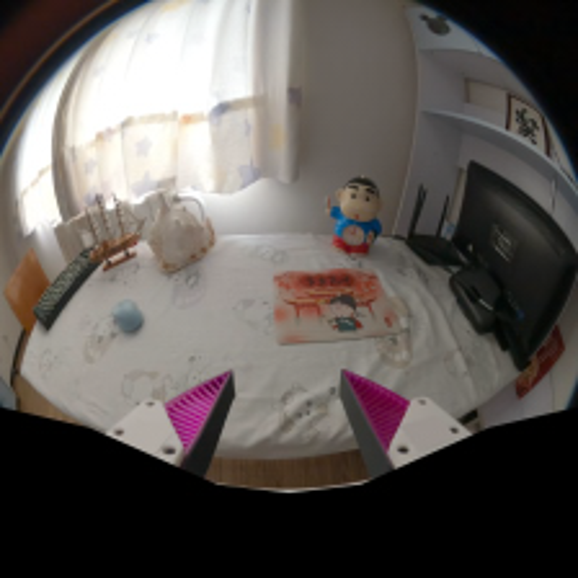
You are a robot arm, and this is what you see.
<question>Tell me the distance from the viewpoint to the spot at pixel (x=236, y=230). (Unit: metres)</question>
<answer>~0.902 m.</answer>
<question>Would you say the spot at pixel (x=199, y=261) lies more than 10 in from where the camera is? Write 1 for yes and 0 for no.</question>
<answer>1</answer>
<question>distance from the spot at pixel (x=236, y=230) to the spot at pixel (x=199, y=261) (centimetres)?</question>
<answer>~37.5 cm.</answer>
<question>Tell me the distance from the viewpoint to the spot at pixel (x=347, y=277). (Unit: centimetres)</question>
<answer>~55.2 cm.</answer>
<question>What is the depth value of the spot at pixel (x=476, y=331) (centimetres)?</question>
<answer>~43.0 cm.</answer>
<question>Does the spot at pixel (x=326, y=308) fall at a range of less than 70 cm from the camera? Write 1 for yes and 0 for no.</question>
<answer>1</answer>
